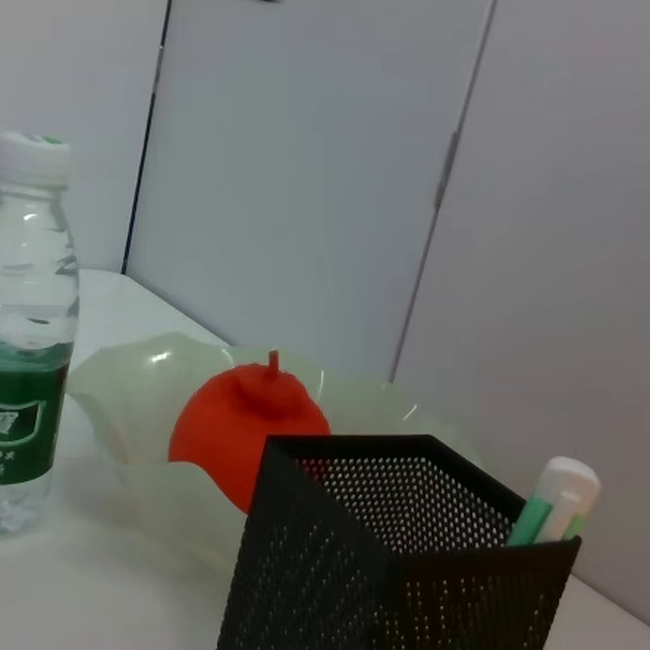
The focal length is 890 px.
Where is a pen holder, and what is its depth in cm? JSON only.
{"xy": [377, 562], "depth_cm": 23.7}
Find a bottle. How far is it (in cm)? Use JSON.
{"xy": [5, 363], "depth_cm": 37.8}
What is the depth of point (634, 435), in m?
0.455
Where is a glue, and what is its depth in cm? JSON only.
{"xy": [556, 498], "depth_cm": 26.0}
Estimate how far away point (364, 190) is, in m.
0.624
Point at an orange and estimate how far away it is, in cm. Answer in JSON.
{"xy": [251, 421], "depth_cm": 45.9}
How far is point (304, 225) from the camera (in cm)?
67.9
